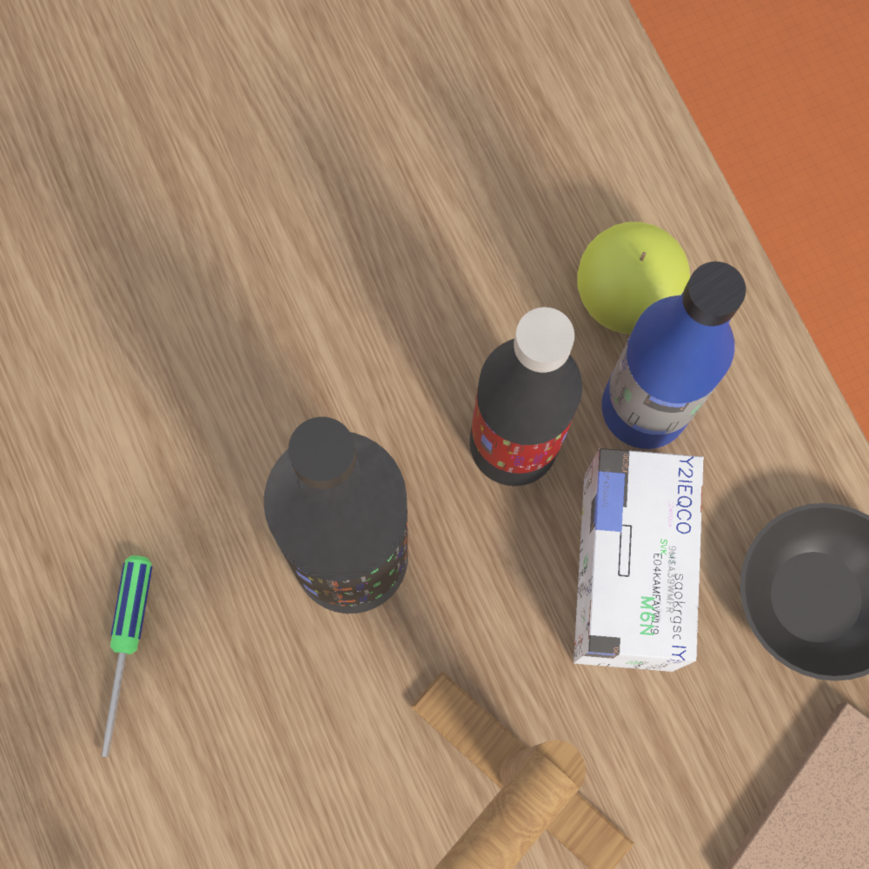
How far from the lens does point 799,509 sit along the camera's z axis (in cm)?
89.8

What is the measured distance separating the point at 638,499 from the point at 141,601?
32.3 cm

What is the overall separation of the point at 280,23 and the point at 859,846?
26.99 inches

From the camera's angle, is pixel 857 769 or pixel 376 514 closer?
pixel 376 514

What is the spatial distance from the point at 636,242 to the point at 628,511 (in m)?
0.181

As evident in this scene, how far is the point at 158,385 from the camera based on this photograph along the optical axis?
37.28 inches

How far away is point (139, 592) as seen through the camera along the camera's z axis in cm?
89.6

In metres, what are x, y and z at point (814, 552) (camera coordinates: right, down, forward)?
(0.251, 0.078, 0.921)

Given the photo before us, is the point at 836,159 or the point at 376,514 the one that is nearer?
the point at 376,514

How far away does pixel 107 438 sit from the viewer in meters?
0.937

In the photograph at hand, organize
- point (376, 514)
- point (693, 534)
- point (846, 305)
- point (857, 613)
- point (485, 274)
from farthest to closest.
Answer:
point (846, 305) > point (485, 274) > point (857, 613) > point (693, 534) > point (376, 514)

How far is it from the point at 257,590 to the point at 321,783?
0.428 ft

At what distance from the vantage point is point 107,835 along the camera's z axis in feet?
2.869

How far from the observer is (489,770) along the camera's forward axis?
876 mm

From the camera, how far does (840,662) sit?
35.08 inches

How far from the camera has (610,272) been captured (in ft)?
2.964

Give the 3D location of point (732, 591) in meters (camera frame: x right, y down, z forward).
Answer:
(0.196, 0.103, 0.918)
